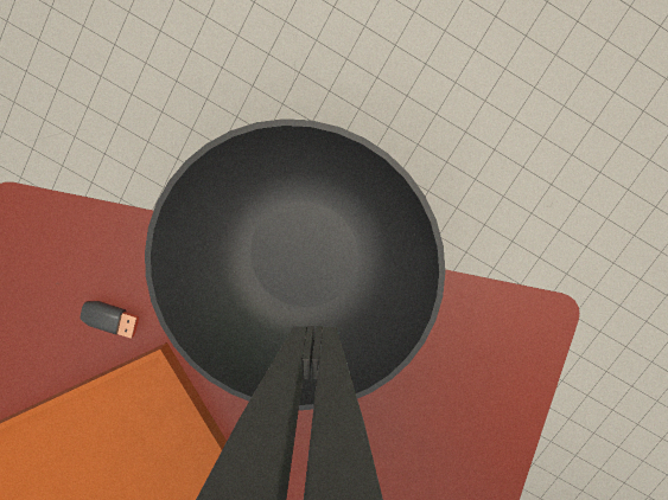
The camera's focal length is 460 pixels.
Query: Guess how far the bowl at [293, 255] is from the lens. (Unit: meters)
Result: 0.270
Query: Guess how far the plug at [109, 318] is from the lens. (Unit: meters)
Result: 0.281
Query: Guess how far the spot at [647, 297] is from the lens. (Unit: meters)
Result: 0.265
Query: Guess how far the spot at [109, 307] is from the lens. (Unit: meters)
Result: 0.283
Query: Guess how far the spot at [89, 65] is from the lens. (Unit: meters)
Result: 0.259
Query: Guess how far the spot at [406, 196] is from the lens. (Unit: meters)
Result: 0.228
